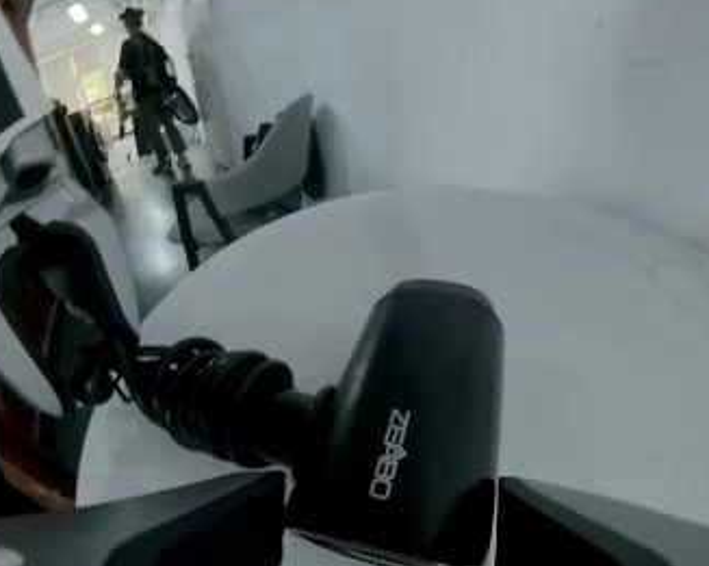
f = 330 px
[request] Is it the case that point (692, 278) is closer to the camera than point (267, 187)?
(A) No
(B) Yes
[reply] B
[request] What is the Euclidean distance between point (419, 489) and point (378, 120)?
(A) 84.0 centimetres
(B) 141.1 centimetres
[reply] A
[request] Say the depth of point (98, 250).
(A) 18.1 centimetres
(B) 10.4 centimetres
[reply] A
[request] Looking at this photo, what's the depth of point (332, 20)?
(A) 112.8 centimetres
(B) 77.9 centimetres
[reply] B
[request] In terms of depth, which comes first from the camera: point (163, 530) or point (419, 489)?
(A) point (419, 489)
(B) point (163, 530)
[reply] B
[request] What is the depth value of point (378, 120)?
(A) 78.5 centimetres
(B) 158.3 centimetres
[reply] A
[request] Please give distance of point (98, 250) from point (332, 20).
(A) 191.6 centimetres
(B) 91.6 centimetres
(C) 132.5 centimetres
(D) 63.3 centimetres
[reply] B
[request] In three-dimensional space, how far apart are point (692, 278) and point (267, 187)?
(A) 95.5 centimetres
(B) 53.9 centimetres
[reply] A
